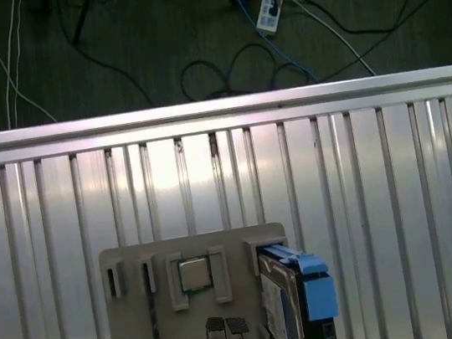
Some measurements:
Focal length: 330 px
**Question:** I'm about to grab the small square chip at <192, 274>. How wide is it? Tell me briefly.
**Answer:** Probably around 1.3 in.

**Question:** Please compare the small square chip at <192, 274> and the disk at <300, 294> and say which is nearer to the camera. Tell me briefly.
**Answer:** That's the disk.

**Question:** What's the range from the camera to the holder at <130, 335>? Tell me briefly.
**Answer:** 14.2 in, roughly.

